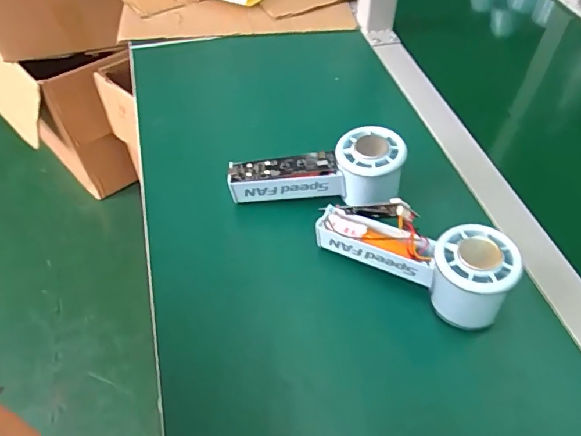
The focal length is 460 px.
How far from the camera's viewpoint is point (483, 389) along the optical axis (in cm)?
34.2

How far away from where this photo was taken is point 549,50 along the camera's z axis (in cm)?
74.1

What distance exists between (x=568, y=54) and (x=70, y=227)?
1287 millimetres

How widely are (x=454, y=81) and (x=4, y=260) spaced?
125.8 cm

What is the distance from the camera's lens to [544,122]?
2.650ft

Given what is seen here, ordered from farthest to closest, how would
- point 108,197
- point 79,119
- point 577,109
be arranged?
point 108,197 → point 79,119 → point 577,109

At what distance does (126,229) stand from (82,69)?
0.444 metres

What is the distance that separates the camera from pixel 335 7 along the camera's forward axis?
25.82 inches

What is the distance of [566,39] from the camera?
2.311 feet

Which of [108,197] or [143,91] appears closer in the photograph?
[143,91]

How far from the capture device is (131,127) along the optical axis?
3.757 feet

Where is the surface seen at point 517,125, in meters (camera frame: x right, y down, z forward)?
(0.437, -0.177, 0.853)

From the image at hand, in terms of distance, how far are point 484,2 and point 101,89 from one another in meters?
0.854

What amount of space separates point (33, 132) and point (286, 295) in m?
0.982

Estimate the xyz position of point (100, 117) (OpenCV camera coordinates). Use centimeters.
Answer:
(-45.8, -24.4, 114.6)

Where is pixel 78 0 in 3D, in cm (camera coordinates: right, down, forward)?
(-47.4, -48.9, 106.9)

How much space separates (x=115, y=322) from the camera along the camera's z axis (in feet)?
3.757

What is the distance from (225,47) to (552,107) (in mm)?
581

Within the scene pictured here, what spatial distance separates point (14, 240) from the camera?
1.340 meters

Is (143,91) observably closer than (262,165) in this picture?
No

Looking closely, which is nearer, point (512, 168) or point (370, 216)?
point (370, 216)

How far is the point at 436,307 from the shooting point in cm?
34.8

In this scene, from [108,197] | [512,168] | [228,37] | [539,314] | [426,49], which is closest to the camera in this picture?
[539,314]
